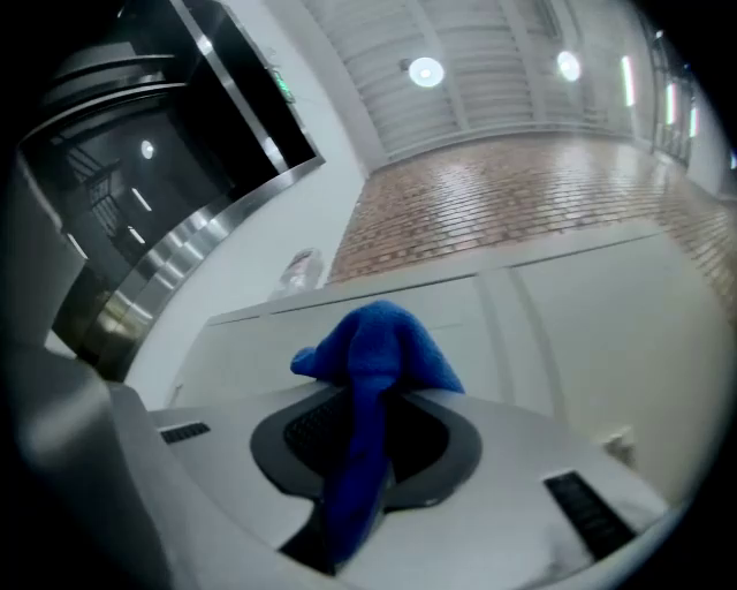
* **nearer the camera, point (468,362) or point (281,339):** point (468,362)
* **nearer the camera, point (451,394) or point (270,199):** point (451,394)
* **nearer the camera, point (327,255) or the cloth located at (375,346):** cloth located at (375,346)
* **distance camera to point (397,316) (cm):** 9.7
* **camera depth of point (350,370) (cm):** 9.4
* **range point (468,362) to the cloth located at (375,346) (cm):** 6.5
